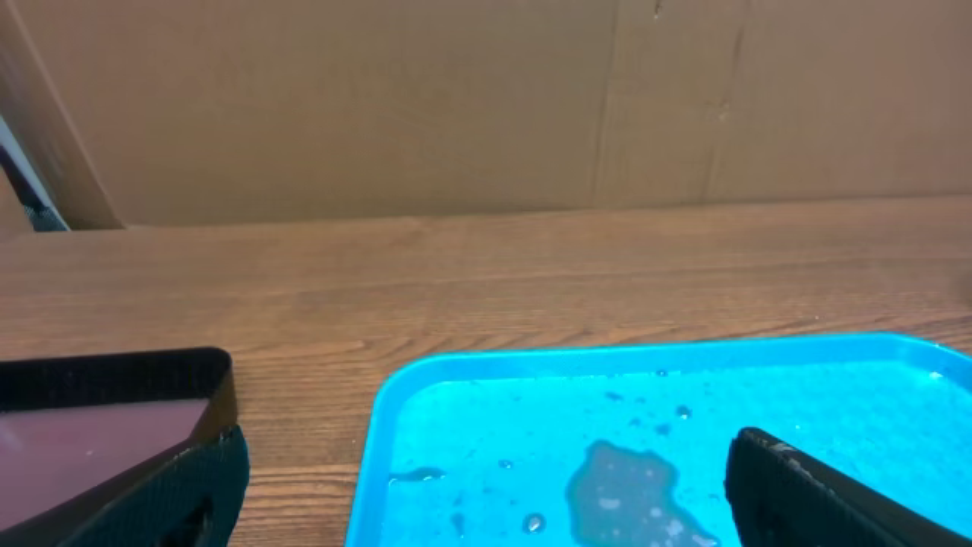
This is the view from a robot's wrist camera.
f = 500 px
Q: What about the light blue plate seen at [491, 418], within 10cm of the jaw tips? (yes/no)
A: No
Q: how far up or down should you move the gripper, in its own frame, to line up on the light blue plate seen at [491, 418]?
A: Down 15.1cm
